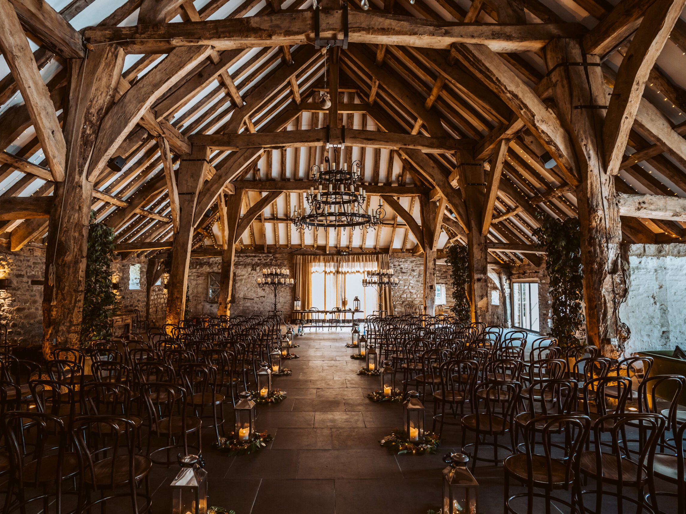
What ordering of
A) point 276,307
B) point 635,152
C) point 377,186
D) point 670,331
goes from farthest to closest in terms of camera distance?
point 276,307, point 377,186, point 670,331, point 635,152

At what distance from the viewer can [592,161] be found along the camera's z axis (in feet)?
15.3

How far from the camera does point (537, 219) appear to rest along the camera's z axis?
26.6ft

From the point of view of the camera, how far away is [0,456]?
242 cm

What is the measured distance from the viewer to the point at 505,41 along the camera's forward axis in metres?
4.95

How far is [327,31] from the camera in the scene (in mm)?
4843

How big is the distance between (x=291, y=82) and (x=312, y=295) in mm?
9590

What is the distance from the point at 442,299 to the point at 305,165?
8.70 meters

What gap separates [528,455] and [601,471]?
39cm

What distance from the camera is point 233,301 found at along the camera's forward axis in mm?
16590

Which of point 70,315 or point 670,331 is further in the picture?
point 670,331

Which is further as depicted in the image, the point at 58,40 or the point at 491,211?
the point at 491,211

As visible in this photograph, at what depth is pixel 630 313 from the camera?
24.5ft

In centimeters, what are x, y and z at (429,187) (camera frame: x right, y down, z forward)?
(260, -211, 1198)

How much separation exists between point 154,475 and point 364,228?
23.5ft

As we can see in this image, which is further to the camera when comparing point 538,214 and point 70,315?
point 538,214

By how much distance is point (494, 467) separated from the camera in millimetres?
3375

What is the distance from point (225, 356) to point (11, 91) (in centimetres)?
438

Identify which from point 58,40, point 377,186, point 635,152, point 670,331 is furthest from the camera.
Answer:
point 377,186

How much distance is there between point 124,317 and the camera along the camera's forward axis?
11222 millimetres

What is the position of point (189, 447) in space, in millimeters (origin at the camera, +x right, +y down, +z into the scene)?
(-1444, 1786, 3618)

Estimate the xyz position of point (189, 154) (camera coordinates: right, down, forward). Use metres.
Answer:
(-3.32, -2.21, 8.29)

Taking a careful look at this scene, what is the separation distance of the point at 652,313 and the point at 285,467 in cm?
750
